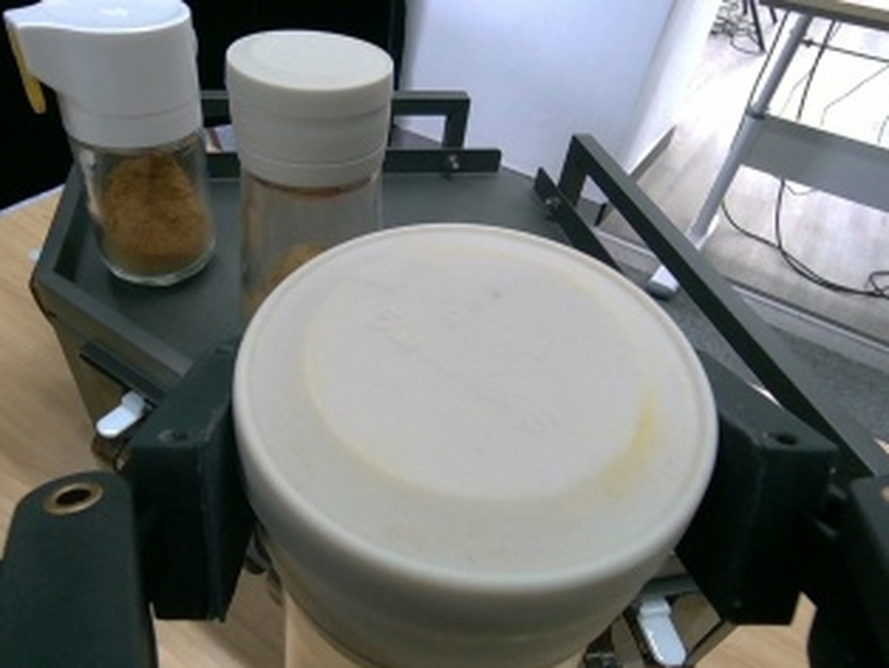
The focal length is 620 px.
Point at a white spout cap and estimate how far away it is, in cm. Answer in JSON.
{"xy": [134, 134], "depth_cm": 24.6}
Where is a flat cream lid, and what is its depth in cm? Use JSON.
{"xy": [307, 134], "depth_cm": 19.2}
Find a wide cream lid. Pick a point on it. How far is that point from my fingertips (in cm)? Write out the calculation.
Where the fingertips would meet: at (441, 376), depth ≈ 11.2 cm
Wide cream lid: at (474, 425), depth ≈ 6.8 cm
Ahead = object depth - fingertip depth = 6.8 - 11.2 = -4.4 cm
Right of the fingertips ≈ 0.0 cm
Down from the fingertips ≈ 0.3 cm
Distance = √(ahead² + right² + down²) = √((-4.4)² + 0.0² + 0.3²) = 4.4 cm
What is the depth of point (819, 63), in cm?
175.2
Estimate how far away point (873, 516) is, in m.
0.061
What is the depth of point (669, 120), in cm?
226.6
